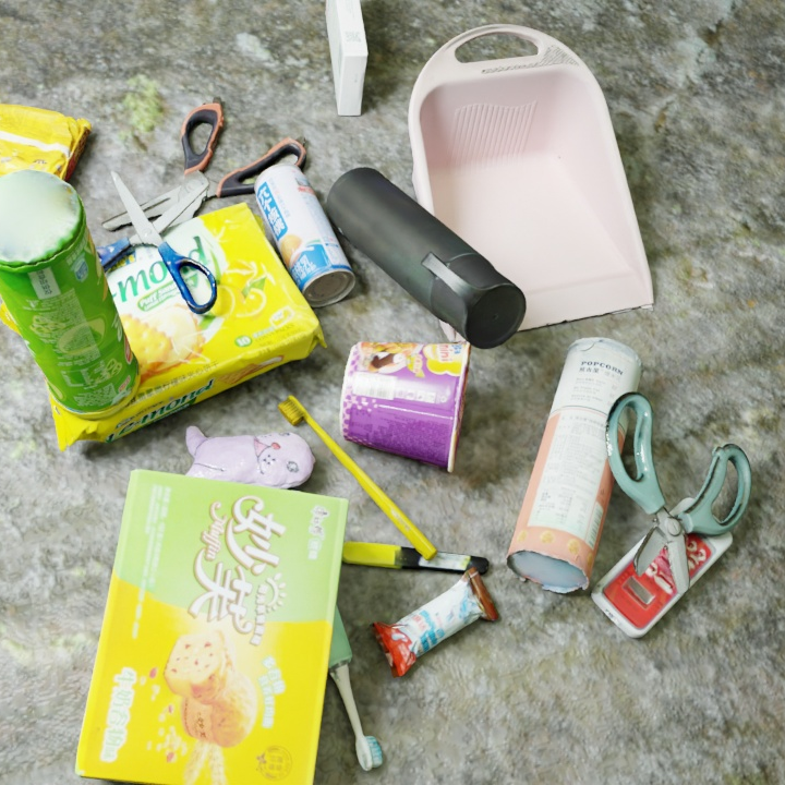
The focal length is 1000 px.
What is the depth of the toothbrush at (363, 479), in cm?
83.2
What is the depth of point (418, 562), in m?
0.81
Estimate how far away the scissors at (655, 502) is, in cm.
83.7
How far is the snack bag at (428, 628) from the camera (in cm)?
78.2
